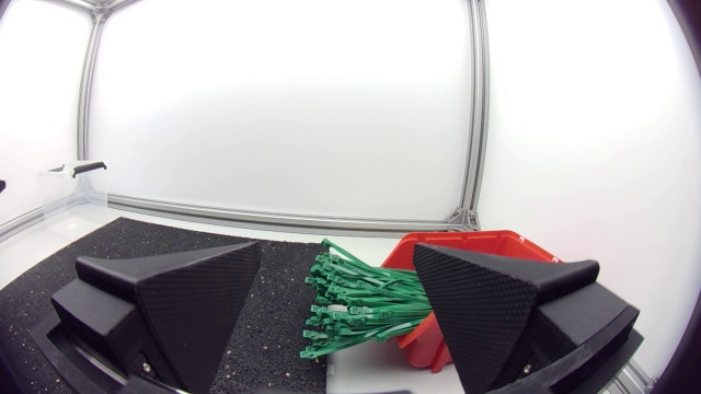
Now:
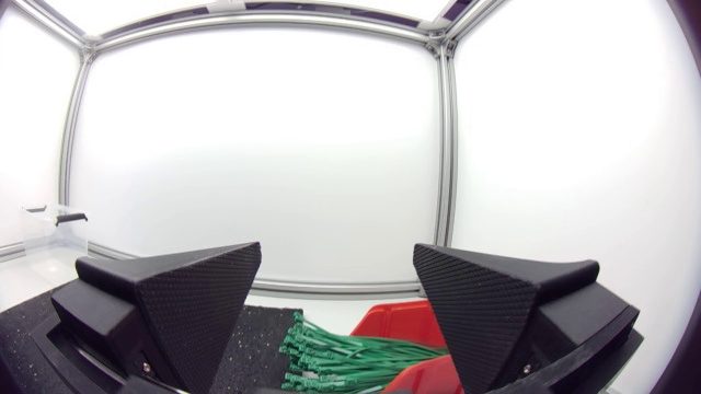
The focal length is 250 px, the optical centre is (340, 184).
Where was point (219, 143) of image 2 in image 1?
[245, 79]
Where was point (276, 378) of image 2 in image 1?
[300, 315]
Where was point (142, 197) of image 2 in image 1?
[164, 139]
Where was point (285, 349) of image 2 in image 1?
[311, 279]
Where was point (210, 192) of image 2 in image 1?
[235, 127]
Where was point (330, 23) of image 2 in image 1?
out of view
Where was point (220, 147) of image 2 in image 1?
[246, 82]
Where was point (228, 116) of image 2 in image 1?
[254, 52]
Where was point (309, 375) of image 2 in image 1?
[337, 309]
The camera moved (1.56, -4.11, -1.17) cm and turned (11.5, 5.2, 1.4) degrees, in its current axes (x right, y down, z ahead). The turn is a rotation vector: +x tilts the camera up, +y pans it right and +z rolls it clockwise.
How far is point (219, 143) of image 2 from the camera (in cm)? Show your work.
Match in image 1: (245, 79)
Lens distortion: too large to triangulate
Depth by eye ~ 59.8 cm
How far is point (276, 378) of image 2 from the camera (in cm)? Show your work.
Match in image 1: (300, 315)
Lens distortion: too large to triangulate
Depth by eye ~ 26.4 cm
